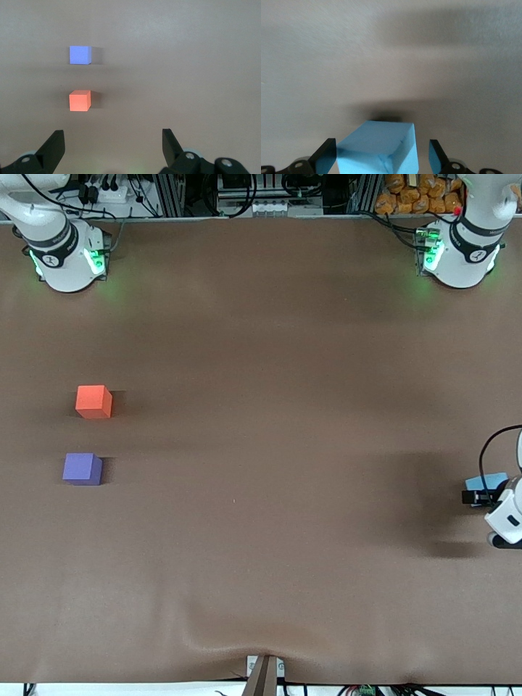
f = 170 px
Q: Given the gripper's current pointing direction, how far ahead of the fingertips is the small violet-purple matte cube at pixel (80, 55)?
[A] 0.10 m
[B] 0.40 m
[C] 0.20 m
A: [B]
Q: How much do the fingers need to go left or right to get in line with the small bright orange-red matte cube at pixel (79, 99)?
[A] right 0.14 m
[B] left 0.14 m
A: [B]
Q: vertical offset, wrist-cam image, gripper line to the small violet-purple matte cube at pixel (80, 55)
[A] down 0.07 m
[B] up 0.07 m
A: [B]
Q: In which direction and by how much should the end effector translate sideways to align with the small violet-purple matte cube at pixel (80, 55)?
[A] left 0.13 m
[B] right 0.13 m
A: [A]
Q: How far ahead, along the approach direction, is the small bright orange-red matte cube at pixel (79, 99) from the gripper fingers?
[A] 0.10 m
[B] 0.41 m
[C] 0.05 m
[D] 0.20 m
A: [B]
